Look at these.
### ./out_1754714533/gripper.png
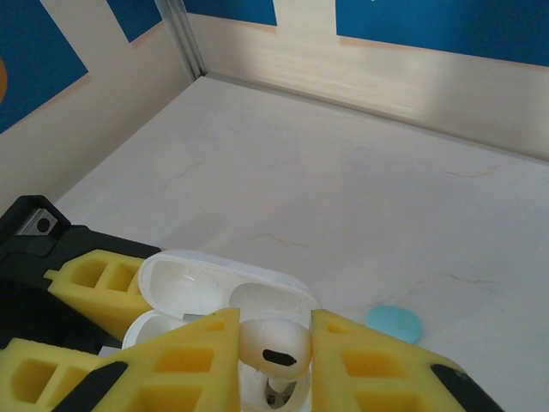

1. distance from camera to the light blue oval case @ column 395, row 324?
37.0 centimeters
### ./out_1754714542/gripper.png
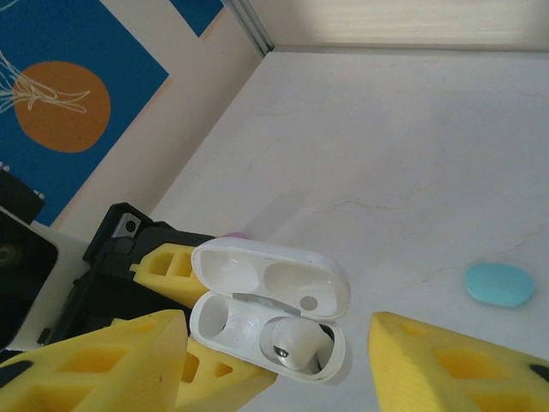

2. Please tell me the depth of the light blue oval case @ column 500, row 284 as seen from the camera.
33.7 centimeters
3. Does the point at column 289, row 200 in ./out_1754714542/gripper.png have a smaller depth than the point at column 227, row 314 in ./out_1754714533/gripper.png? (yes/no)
No
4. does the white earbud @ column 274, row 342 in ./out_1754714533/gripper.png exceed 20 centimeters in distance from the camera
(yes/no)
No
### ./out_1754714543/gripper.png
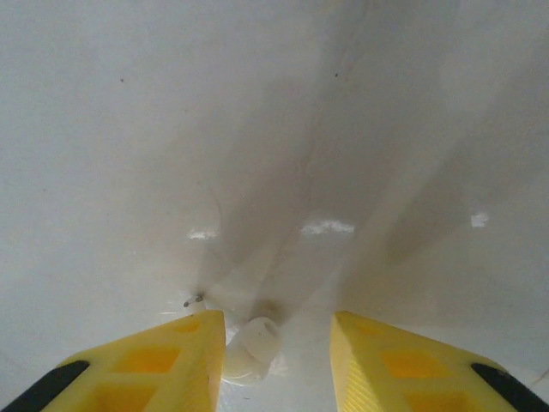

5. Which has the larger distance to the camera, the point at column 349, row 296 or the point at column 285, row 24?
The point at column 349, row 296
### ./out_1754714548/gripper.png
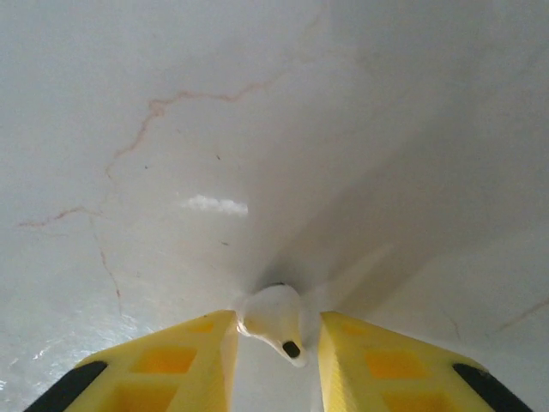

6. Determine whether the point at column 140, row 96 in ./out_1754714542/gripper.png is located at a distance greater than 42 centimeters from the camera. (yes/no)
Yes
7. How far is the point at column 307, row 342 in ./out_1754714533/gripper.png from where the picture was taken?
8.2 centimeters
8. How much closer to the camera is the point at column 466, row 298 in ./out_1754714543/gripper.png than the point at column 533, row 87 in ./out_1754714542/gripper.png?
36.5 centimeters
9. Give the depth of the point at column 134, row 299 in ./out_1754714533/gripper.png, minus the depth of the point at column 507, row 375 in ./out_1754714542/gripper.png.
5.2 centimeters
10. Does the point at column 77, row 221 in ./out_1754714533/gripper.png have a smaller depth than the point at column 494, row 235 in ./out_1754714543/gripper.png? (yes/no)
No
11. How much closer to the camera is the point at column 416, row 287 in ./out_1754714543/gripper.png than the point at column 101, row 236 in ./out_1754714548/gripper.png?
2.8 centimeters
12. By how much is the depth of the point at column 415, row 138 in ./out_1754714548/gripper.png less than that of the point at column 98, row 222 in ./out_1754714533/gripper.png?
51.5 centimeters
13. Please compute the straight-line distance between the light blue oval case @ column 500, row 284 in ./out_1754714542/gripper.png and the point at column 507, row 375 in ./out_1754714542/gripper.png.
34.0 centimeters
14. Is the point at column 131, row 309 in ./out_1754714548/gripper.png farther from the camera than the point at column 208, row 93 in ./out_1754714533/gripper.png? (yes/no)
No
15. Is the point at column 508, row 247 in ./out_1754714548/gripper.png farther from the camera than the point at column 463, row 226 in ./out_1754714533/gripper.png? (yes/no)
No
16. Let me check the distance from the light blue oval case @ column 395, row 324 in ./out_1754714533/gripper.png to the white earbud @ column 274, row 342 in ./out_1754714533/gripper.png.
33.4 centimeters
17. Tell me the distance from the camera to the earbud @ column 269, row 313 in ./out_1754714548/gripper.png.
9.5 centimeters
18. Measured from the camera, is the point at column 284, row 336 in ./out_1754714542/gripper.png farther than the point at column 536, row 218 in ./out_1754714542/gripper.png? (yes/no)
No
